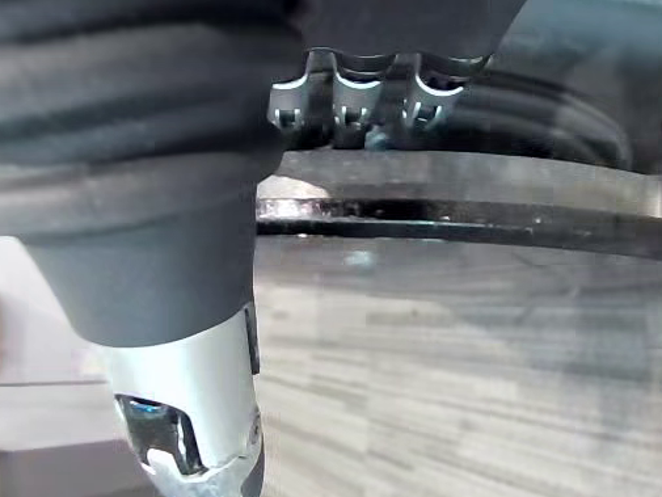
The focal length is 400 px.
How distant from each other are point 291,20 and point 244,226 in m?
0.03

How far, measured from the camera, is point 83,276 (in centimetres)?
4.9

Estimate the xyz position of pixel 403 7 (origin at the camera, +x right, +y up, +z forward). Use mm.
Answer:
(13, 43, 73)

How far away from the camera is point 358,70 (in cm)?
12.0

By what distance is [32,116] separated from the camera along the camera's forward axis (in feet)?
0.13

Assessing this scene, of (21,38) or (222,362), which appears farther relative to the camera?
(222,362)

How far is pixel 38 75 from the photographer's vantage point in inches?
1.49

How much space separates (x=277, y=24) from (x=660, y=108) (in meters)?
0.15

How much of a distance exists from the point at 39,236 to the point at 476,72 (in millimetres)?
113

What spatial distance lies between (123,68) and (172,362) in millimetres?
37

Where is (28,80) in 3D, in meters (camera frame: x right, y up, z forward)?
(-0.029, 0.016, 0.038)

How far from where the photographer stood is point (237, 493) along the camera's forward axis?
2.69 inches

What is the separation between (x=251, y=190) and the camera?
2.21 inches

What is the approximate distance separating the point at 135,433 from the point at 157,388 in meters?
0.01

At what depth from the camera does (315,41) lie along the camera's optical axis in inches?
3.05

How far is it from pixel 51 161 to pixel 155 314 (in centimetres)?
2.2

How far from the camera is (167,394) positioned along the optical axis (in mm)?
56

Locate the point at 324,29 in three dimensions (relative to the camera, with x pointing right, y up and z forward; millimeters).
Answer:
(-1, 40, 74)

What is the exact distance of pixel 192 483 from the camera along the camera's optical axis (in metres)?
0.06
